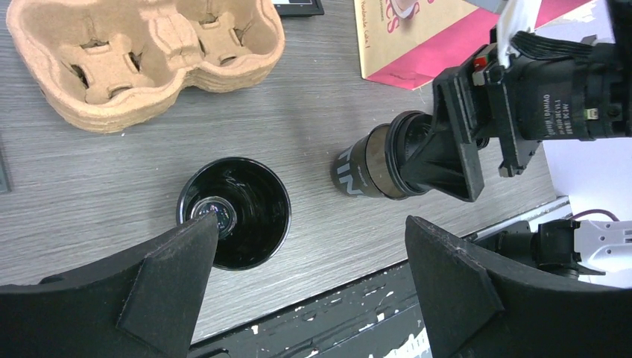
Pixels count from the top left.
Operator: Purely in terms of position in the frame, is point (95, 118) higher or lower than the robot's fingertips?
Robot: higher
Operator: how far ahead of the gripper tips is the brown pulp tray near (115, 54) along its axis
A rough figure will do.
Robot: 7in
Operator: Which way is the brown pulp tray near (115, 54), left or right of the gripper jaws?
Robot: left
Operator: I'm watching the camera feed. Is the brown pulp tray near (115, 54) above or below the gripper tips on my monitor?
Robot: above
